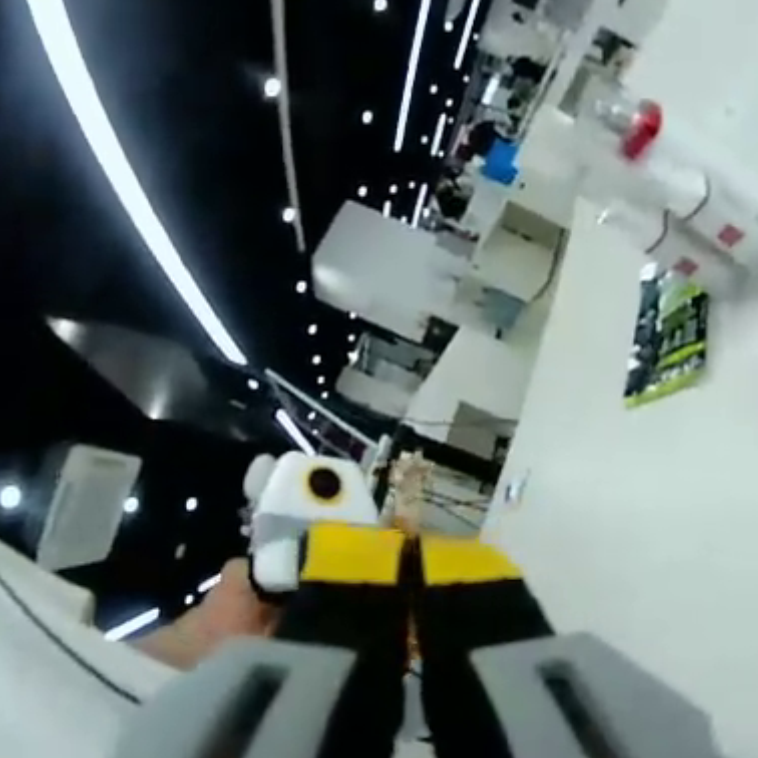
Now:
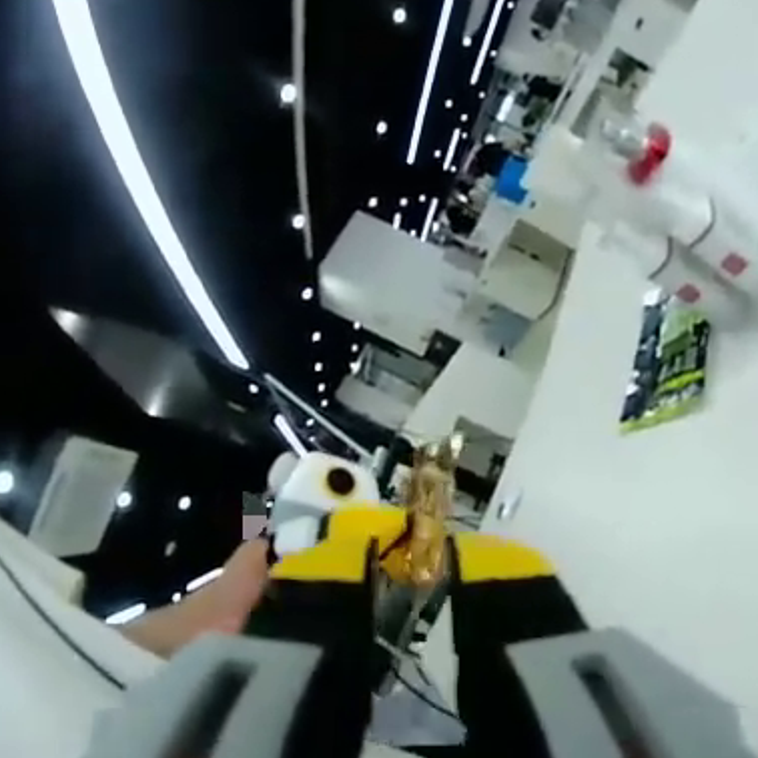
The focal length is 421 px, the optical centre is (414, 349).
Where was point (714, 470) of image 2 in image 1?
[720, 441]
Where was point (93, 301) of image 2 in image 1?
[89, 308]
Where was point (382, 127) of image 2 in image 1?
[367, 116]
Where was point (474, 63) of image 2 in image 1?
[457, 47]
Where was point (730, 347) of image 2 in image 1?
[729, 319]
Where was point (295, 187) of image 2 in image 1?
[284, 180]
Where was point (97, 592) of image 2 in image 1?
[108, 603]
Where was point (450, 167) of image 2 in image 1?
[437, 152]
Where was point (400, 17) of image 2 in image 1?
[380, 5]
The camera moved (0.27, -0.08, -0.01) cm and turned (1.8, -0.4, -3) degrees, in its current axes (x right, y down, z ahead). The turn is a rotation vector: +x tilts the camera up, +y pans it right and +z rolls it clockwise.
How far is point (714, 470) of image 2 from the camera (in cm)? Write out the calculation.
Same point in image 1: (720, 441)
Lens distortion: too large to triangulate
Depth: about 20.2 cm
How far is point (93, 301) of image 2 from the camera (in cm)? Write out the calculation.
Same point in image 1: (89, 308)
Lens distortion: too large to triangulate
Depth: about 214.6 cm
